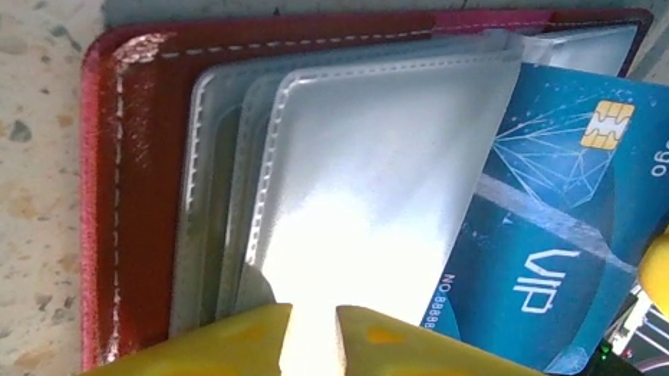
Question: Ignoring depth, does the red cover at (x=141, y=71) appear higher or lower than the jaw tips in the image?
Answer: higher

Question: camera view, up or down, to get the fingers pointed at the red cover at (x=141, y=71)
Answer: up

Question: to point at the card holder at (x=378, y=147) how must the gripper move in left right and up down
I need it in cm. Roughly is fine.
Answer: 1 to the right, then 3 up

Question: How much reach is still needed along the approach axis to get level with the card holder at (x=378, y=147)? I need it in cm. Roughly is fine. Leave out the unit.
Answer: 1

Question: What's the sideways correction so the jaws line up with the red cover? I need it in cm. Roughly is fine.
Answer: 2 to the left

